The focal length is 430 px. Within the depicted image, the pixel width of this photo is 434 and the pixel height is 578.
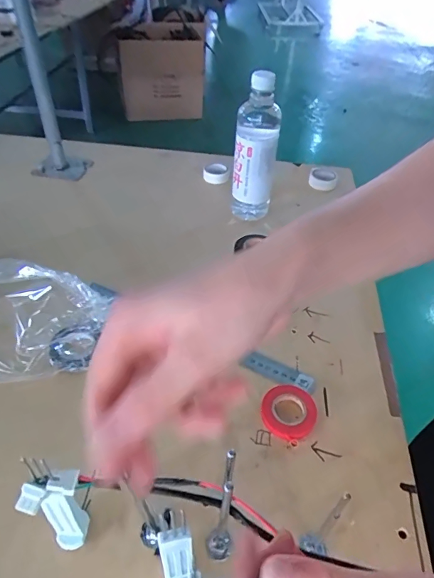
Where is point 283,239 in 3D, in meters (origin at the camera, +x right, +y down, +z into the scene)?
(0.037, -0.027, 0.234)

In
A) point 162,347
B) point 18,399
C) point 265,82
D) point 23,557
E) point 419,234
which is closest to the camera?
point 162,347

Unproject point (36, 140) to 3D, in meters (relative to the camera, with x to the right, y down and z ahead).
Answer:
(-0.410, -0.338, 0.970)

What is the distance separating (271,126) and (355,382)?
0.389m

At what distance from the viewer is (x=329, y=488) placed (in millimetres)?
407

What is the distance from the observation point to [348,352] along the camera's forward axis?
52.3 cm

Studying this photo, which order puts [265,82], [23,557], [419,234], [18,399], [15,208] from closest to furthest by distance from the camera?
[419,234] < [23,557] < [18,399] < [265,82] < [15,208]

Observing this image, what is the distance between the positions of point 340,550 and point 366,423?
0.133 metres

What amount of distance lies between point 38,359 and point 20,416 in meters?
0.063

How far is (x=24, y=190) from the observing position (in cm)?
81.2

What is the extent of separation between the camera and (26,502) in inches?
11.56

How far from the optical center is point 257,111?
62.3 centimetres

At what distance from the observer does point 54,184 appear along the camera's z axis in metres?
0.829

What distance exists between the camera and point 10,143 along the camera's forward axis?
0.967m

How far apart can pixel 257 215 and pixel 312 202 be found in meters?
0.132

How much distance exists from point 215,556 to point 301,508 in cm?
8.7

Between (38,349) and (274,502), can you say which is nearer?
(274,502)

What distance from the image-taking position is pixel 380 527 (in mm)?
386

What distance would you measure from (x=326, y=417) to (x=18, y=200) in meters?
0.679

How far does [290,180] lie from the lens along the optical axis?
0.811 metres

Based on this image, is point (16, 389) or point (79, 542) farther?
point (16, 389)

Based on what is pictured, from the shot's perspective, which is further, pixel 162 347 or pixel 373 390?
pixel 373 390

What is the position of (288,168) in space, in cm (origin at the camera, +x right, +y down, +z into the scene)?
(14.1, -23.8, 83.3)
